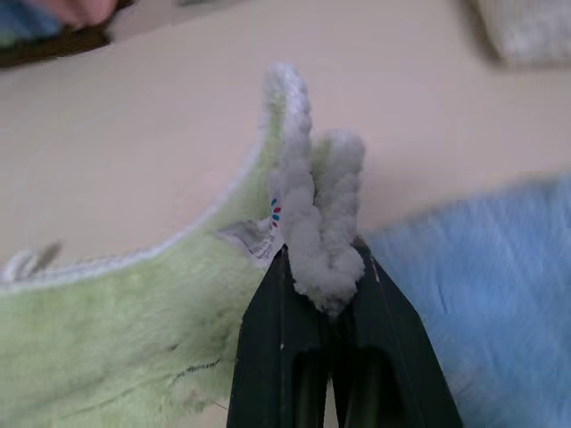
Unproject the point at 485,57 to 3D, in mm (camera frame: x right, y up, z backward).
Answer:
(142, 108, -240)

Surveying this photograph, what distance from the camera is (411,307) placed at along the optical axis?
0.219ft

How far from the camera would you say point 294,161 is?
92mm

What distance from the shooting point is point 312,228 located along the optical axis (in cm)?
7.7

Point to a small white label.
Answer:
(254,238)

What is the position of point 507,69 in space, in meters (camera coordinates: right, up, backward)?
(0.149, 0.095, -0.229)

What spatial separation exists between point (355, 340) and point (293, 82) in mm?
95

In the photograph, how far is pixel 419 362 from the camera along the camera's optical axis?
6.0 centimetres

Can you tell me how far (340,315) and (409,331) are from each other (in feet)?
0.042

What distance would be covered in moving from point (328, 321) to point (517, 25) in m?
0.252

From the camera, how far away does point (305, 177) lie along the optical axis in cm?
8.9

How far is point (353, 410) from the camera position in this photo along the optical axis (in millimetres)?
65

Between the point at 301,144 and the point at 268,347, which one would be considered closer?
the point at 268,347

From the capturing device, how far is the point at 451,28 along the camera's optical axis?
26.7cm

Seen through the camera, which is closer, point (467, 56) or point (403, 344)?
point (403, 344)

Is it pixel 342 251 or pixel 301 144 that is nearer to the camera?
pixel 342 251

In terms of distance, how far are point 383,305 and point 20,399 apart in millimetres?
199

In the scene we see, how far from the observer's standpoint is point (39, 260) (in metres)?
0.245
